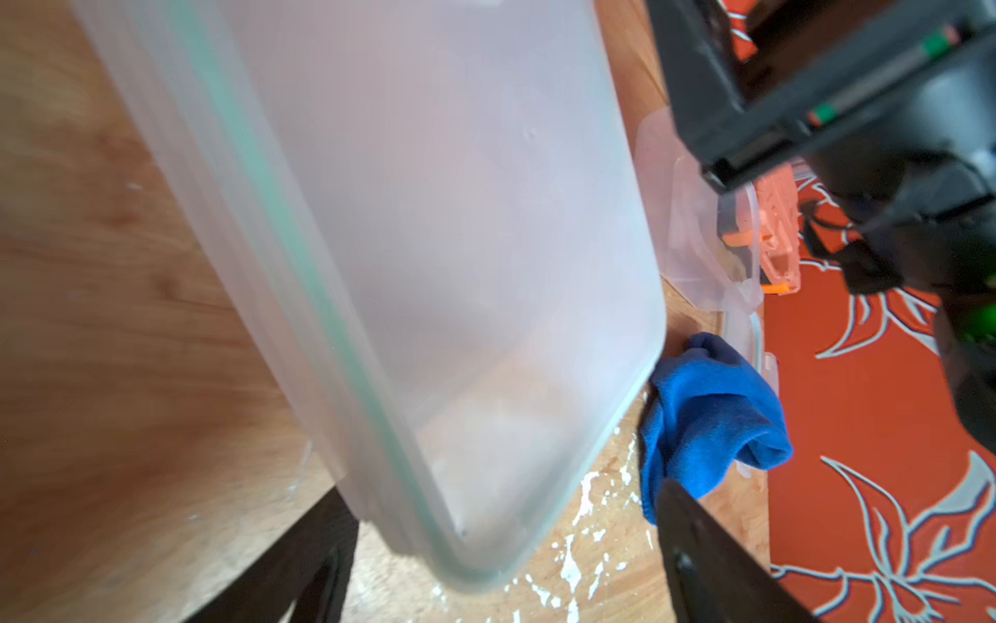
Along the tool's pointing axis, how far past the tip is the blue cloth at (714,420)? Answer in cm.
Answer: 13.5 centimeters along the approach axis.
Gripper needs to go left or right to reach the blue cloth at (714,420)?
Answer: Right, judging by the image.
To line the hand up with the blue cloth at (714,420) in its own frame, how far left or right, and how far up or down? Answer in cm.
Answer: Move the gripper 15.9 centimeters to the right and 10.6 centimeters down.
